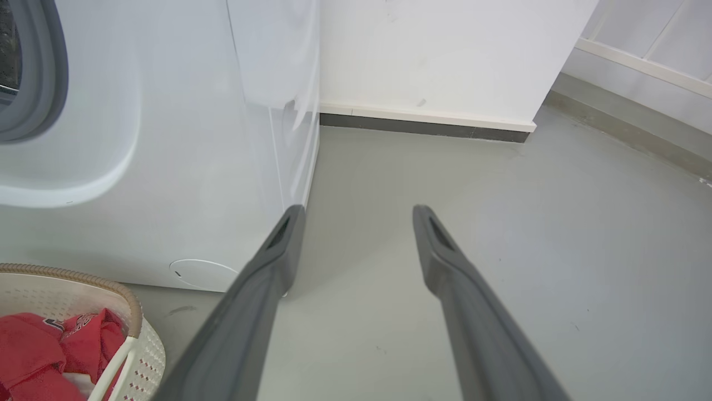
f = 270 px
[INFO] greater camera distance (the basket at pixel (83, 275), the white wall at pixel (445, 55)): The white wall
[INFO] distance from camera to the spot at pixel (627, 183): 83.1 cm
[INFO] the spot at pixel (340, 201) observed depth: 68.7 cm
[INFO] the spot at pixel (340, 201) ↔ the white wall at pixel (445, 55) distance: 49.4 cm
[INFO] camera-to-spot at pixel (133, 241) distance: 35.8 cm
